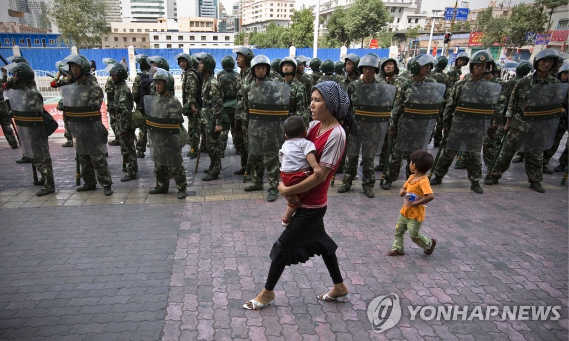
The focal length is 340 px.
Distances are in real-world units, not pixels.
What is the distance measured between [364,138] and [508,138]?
108 inches

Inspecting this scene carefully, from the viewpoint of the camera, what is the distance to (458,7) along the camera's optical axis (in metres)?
29.9

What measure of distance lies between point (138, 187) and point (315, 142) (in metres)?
4.43

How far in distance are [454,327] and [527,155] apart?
15.1ft

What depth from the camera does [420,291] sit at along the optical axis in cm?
325

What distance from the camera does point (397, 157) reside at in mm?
5828

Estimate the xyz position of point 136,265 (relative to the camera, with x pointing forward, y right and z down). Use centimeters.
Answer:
(355, -156, 100)

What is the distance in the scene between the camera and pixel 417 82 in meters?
5.49

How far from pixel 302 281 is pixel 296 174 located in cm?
137

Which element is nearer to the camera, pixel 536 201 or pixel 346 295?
pixel 346 295

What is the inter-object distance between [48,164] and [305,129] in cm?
491

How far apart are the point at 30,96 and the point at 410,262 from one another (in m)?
5.78

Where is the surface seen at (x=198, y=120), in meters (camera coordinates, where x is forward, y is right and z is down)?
(6.88, -1.76, -1.02)

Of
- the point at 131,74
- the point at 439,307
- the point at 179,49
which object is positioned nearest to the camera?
the point at 439,307

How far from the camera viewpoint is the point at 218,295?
310cm

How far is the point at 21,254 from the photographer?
375 centimetres

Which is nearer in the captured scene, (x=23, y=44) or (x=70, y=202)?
(x=70, y=202)

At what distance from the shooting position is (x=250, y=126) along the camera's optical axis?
17.5 ft

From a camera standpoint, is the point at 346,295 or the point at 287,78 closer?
the point at 346,295

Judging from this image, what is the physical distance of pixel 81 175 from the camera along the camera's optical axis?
5.70 meters

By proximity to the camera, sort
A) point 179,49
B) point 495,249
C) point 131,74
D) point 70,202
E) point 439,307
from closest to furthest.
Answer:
1. point 439,307
2. point 495,249
3. point 70,202
4. point 131,74
5. point 179,49

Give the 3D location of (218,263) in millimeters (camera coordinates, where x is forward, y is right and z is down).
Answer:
(3613, -711, 996)

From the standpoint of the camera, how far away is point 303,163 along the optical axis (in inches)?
97.7
